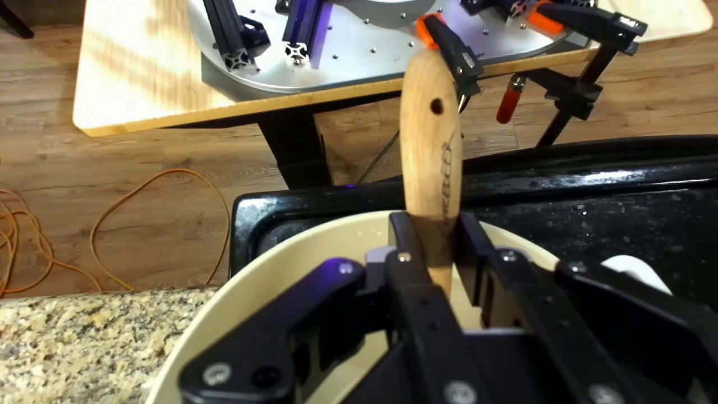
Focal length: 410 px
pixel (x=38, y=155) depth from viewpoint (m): 1.47
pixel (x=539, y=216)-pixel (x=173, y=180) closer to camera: pixel (x=539, y=216)
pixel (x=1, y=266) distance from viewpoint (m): 1.32
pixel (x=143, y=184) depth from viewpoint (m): 1.40
